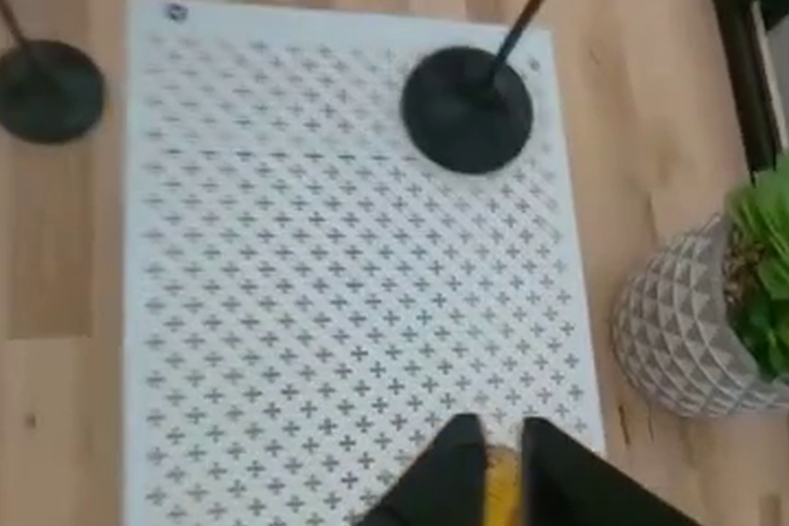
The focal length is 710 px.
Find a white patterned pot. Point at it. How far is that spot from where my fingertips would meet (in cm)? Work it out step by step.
Where the fingertips would meet: at (503, 445), depth ≈ 10.9 cm
White patterned pot: at (684, 356), depth ≈ 43.6 cm
Ahead = object depth - fingertip depth = 43.6 - 10.9 = 32.7 cm
Right of the fingertips ≈ 14.3 cm
Down from the fingertips ≈ 0.1 cm
Distance = √(ahead² + right² + down²) = √(32.7² + 14.3² + 0.1²) = 35.7 cm
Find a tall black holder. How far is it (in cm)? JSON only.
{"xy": [47, 88], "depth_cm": 45.0}
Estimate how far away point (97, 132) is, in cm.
45.6
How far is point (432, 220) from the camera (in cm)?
35.2
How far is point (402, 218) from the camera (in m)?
0.348
